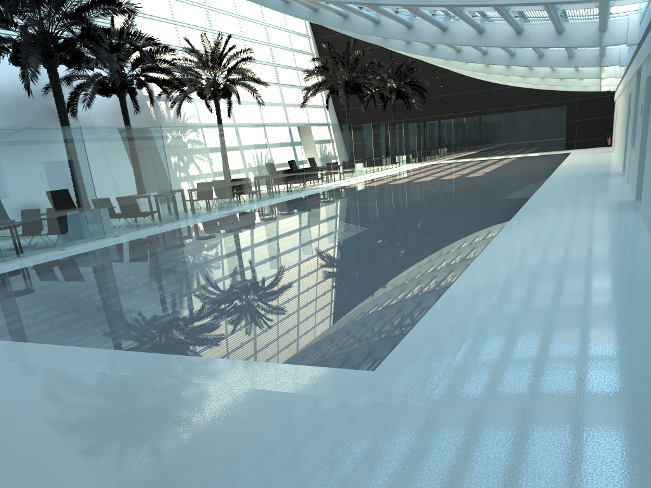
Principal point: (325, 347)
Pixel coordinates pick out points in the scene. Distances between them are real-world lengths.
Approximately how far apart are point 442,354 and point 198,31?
29855mm

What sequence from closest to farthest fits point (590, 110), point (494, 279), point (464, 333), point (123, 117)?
point (464, 333) < point (494, 279) < point (123, 117) < point (590, 110)

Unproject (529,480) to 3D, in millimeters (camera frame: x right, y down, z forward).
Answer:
(982, 639, 2664)

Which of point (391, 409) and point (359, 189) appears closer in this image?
point (391, 409)

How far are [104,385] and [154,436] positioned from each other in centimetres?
117

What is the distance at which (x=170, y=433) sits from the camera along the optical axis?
3494 millimetres

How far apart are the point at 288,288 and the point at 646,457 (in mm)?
4967

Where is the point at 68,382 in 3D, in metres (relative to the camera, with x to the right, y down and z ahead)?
(-2.09, 0.29, 4.53)

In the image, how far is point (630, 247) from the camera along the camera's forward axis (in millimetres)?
7229

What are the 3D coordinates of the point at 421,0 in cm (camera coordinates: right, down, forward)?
(160, -576, 922)

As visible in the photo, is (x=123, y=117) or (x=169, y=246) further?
(x=123, y=117)

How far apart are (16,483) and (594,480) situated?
3033mm

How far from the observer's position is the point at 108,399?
4.11 m

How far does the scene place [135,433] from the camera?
3541 millimetres

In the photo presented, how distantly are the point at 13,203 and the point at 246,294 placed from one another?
769 centimetres

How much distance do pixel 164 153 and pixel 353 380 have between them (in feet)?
45.3

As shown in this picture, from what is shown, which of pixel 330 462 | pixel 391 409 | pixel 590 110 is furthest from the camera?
pixel 590 110

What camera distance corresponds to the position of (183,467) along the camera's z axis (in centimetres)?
308

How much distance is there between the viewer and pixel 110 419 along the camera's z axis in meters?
3.78

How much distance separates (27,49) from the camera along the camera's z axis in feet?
39.6

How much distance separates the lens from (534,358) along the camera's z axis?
406 centimetres

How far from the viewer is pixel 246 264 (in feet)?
29.4

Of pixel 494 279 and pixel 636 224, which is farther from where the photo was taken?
pixel 636 224
